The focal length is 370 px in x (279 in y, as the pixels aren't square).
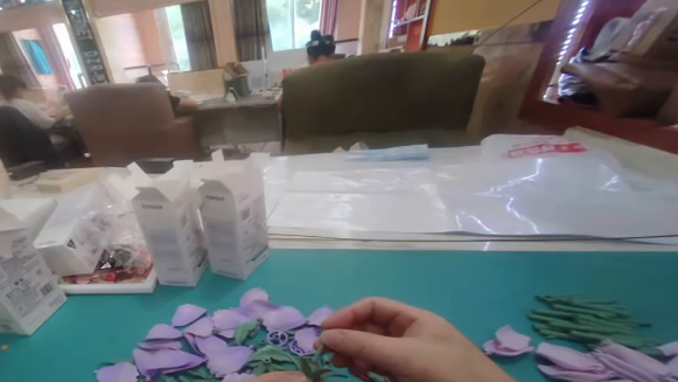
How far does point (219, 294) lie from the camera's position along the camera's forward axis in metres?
0.453

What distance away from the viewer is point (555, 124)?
1434 millimetres

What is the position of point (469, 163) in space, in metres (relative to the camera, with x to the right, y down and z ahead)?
(0.292, -0.077, 1.069)

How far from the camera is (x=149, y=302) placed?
42.6 centimetres

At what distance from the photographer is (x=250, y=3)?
578.8 centimetres

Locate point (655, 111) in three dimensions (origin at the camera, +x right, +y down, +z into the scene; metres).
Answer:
(0.611, -0.196, 1.054)

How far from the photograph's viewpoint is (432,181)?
3.215ft

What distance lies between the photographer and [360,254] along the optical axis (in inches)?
22.93

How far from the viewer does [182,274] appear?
459 mm

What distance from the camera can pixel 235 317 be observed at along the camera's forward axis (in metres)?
0.402

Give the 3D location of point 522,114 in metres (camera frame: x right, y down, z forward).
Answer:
(0.589, -0.327, 1.629)

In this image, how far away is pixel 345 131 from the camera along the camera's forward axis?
1.814 metres
